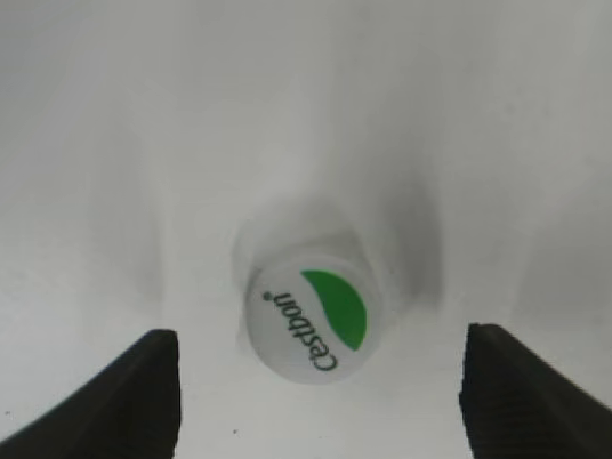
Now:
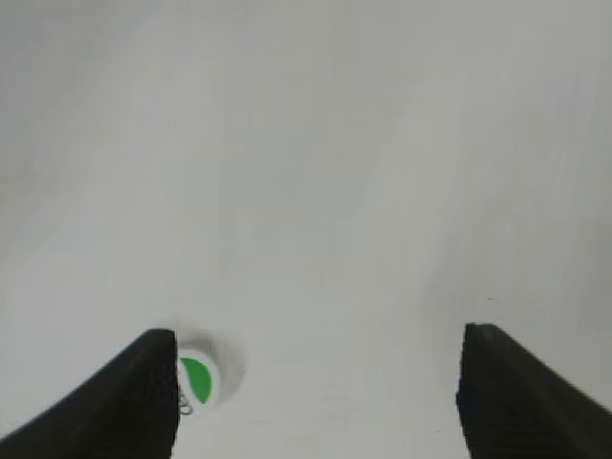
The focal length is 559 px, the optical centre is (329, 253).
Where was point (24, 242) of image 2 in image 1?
out of view
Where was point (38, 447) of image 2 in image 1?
on the gripper
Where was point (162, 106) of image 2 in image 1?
out of view
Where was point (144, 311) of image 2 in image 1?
[224, 185]
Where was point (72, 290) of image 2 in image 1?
[95, 158]
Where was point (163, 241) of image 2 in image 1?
[240, 46]
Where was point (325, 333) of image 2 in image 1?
[568, 201]
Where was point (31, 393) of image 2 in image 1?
[64, 338]
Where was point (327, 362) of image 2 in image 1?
[571, 255]
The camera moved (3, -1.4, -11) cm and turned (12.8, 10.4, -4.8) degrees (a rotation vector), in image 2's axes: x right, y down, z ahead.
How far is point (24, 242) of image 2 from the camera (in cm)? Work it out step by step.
Match in image 1: out of view, so can't triangulate
Estimated depth: about 22.1 cm
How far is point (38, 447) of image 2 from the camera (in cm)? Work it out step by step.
Match in image 1: it moves with the camera, so can't triangulate
Estimated depth: about 7.6 cm
